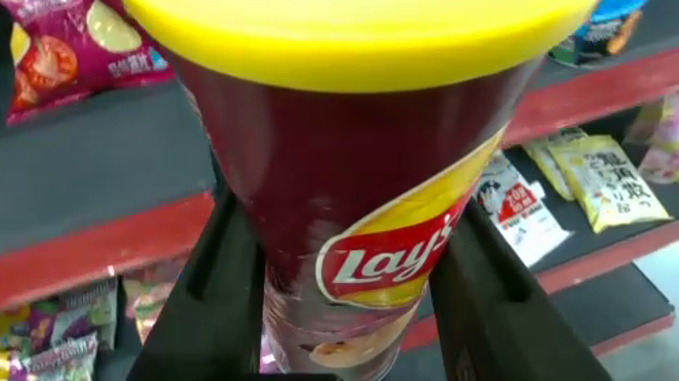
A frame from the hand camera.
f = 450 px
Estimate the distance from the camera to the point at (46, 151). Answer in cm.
37.5 centimeters.
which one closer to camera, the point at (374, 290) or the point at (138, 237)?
The point at (374, 290).
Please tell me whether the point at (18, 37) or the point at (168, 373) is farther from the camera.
The point at (18, 37).
